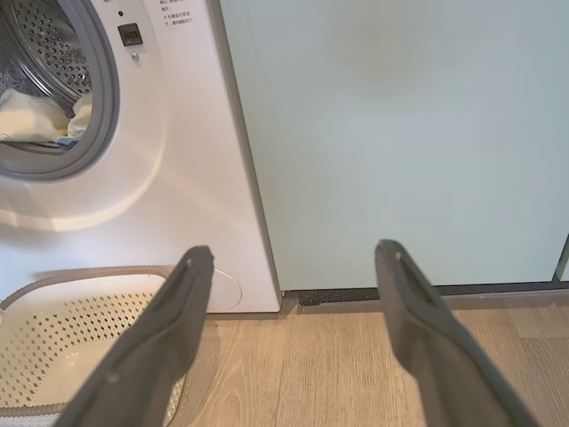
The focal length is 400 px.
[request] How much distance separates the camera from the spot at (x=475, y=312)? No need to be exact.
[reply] about 673 mm
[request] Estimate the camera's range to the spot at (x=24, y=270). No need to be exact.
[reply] about 688 mm
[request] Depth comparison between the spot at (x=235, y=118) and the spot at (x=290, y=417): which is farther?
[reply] the spot at (x=290, y=417)
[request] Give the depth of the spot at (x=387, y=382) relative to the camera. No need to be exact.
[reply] about 588 mm
